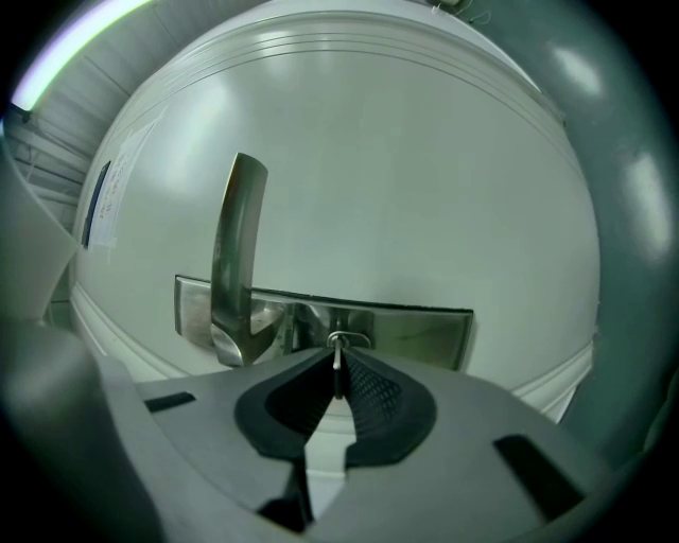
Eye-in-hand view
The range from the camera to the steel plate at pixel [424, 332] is 12.9 centimeters.
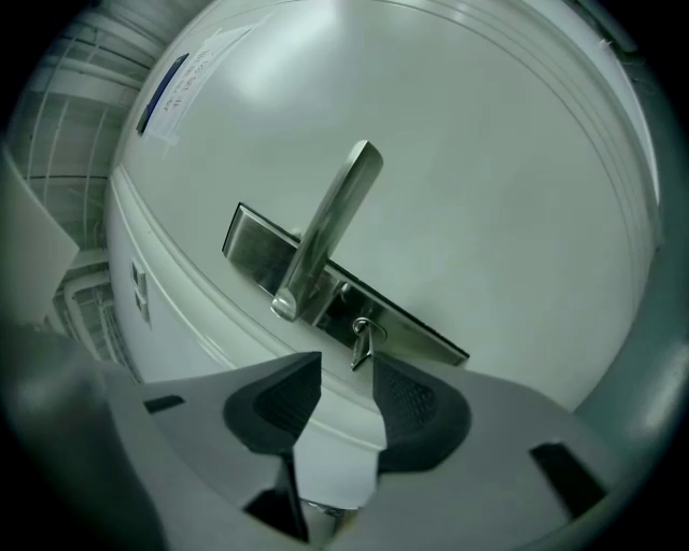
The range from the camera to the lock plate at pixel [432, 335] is 15.2 centimeters.
